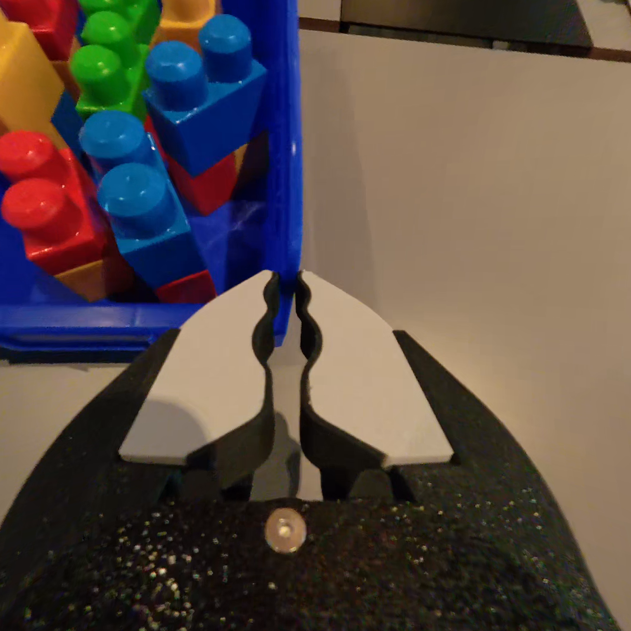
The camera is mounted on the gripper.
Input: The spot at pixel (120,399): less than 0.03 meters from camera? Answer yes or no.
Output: No
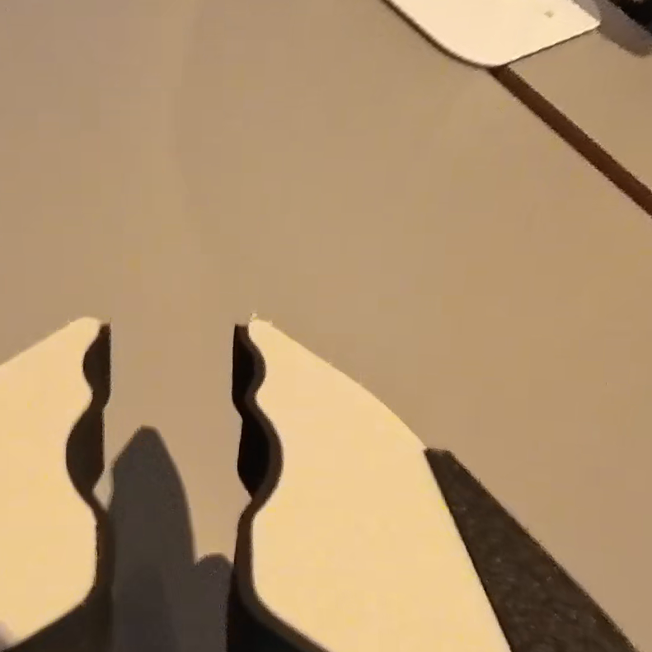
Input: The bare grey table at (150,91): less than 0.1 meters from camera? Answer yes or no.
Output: No
